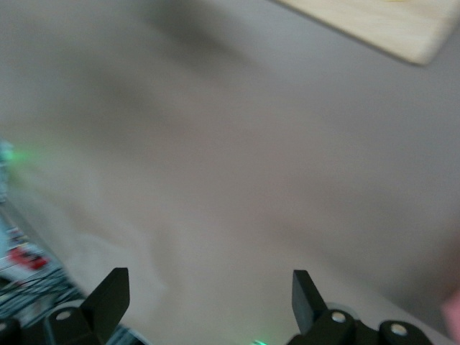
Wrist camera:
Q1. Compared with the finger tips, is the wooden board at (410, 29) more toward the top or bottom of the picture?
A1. top

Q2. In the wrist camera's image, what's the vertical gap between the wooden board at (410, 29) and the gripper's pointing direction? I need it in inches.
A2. up by 9.1

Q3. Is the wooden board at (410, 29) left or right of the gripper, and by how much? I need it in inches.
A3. right by 10.1

